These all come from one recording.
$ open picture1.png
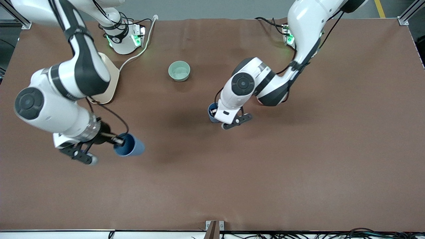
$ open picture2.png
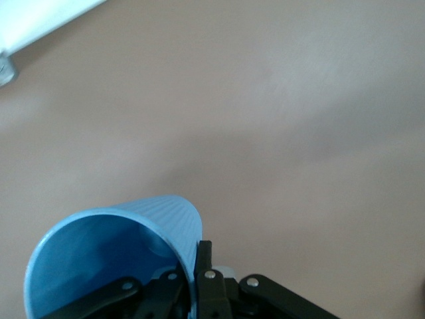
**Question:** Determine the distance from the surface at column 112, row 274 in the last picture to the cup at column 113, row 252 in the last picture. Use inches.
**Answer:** approximately 0.6 inches

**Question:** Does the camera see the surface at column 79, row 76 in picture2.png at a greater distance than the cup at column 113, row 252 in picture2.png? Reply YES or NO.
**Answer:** YES

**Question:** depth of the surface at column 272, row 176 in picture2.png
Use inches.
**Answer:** approximately 16.9 inches

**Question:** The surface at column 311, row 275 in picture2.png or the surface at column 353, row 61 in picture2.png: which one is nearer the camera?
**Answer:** the surface at column 353, row 61 in picture2.png

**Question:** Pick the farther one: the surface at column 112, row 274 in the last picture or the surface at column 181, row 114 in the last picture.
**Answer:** the surface at column 181, row 114 in the last picture

